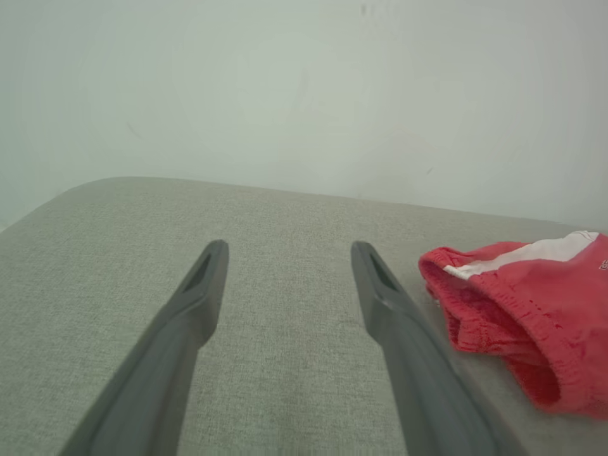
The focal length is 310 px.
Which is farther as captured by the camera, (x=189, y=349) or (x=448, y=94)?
(x=448, y=94)

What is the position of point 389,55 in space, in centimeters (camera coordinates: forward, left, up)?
(52.1, -14.1, 28.5)

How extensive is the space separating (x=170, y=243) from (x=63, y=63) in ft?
1.582

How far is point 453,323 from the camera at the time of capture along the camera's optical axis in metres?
0.233

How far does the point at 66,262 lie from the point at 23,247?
0.064 m

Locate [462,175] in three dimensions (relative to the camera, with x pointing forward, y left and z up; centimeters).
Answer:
(62.3, -30.9, 10.2)

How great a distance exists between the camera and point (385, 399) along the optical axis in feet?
0.611

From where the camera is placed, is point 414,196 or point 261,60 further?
point 414,196

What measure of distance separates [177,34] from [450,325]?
1.883 feet

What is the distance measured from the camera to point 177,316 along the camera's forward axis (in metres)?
0.074

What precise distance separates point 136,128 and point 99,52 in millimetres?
135

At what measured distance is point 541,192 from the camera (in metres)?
0.640

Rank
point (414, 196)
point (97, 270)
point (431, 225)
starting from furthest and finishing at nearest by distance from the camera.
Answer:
point (414, 196), point (431, 225), point (97, 270)

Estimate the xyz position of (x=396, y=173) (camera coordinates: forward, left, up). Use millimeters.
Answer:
(618, -179, 107)

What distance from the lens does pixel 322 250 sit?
0.306 m

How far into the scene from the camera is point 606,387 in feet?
0.569

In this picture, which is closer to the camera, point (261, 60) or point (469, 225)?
point (469, 225)

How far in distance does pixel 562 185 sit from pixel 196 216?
705 millimetres

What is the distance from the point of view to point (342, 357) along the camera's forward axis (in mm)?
206

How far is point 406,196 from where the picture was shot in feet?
2.105

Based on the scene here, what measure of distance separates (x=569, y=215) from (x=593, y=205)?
1.90 inches

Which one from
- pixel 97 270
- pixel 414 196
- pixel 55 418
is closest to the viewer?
pixel 55 418

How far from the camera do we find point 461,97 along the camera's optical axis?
1.815 feet
